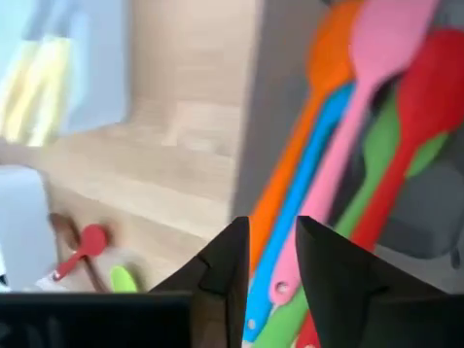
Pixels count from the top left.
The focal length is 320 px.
<question>Would a move to the left bring the gripper in line with the handle at [315, 208]? (yes/no)</question>
<answer>no</answer>
<question>Is the red spoon at [93, 244] positioned to the left or right of the gripper in this frame?</question>
<answer>left</answer>
<question>Along the gripper's pointing direction, would the red spoon at [93, 244] lie beyond a 0.4 m advance? (yes/no)</question>
<answer>no</answer>
<question>Compute the depth of the handle at [315, 208] in camera coordinates. A rough figure will do.</question>
<answer>0.19 m</answer>
<question>What's the image-vertical offset of the red spoon at [93, 244] from the gripper's line in the wrist camera? A rough figure will do.</question>
<answer>0.19 m down</answer>
